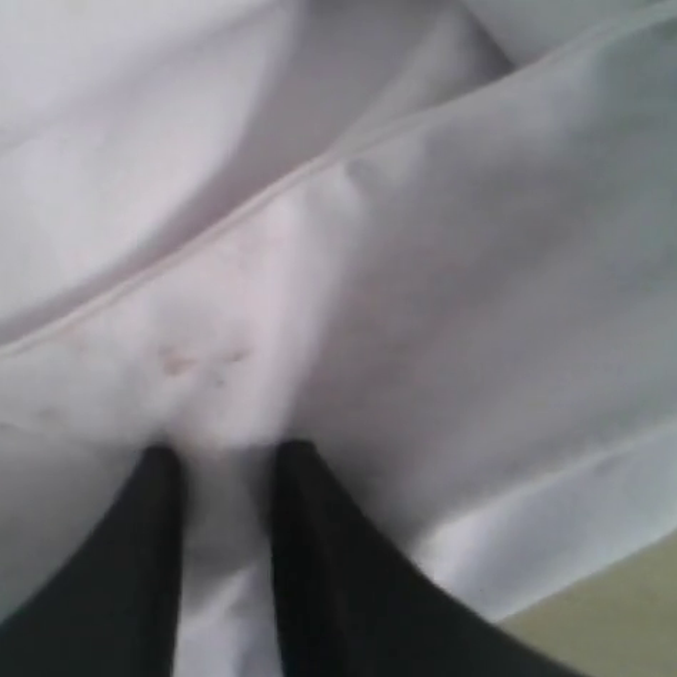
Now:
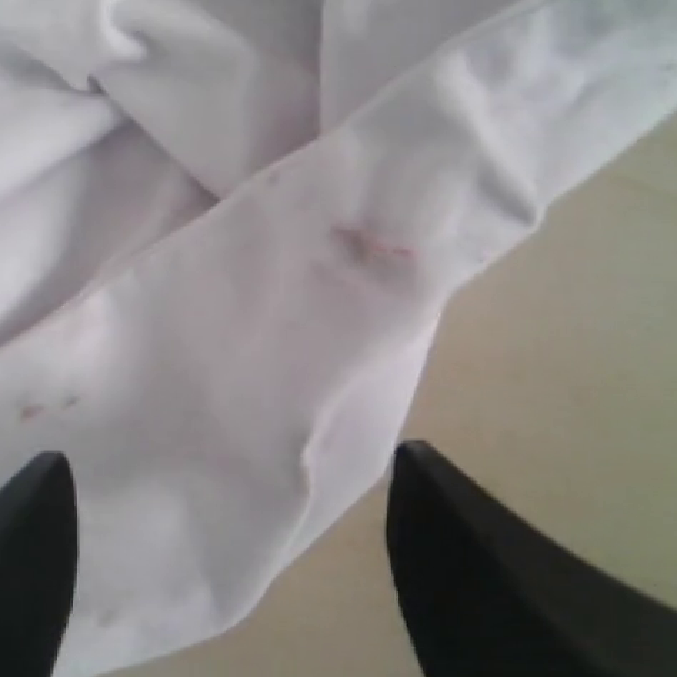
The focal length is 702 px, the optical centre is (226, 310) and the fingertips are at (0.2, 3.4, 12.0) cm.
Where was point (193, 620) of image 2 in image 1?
out of view
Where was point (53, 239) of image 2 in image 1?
[234, 121]
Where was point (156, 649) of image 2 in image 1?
out of view
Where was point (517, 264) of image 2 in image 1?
out of view
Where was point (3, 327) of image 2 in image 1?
[147, 244]
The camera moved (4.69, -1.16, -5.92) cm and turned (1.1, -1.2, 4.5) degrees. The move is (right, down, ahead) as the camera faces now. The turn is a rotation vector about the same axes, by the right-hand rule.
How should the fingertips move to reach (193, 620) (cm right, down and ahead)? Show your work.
In image 1: out of view, so can't triangulate
Depth by eye ~ 17.5 cm
Right of the camera = (x - centre x) * depth / focal length = (193 - 226) * 17.5 / 702 = -0.8 cm
Down from the camera = (y - centre y) * depth / focal length = (620 - 310) * 17.5 / 702 = 7.7 cm
From the fingertips = (right, down, depth) - fingertips = (-0.8, 7.7, 17.5) - (0.2, 3.4, 12.0) = (-1.0, 4.3, 5.5) cm
Between the fingers? no
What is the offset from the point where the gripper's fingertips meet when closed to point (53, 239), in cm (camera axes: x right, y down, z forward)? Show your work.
In image 1: (234, 121)
Lens distortion: small
Without the rotation = (234, 121) rotated by (-1.1, 1.2, -4.5) degrees = (234, 135)
Parallax in x = 234 - 53 = 181 px
Pixels from centre = 234 - 226 = 8 px
Depth = (focal length * move right - pixels from centre * move ahead) / parallax = (702 * 4.69 - 8 * (-5.92)) / 181 = (3292.38 - (-47.36)) / 181 = 3339.74 / 181 = 18.5 cm
Right of the camera = (x - centre x) * depth / focal length = (53 - 226) * 18.5 / 702 = -4.6 cm
Down from the camera = (y - centre y) * depth / focal length = (239 - 310) * 18.5 / 702 = -1.9 cm
From the fingertips = (right, down, depth) - fingertips = (-4.6, -1.9, 18.5) - (0.2, 3.4, 12.0) = (-4.8, -5.3, 6.5) cm
Between the fingers? no
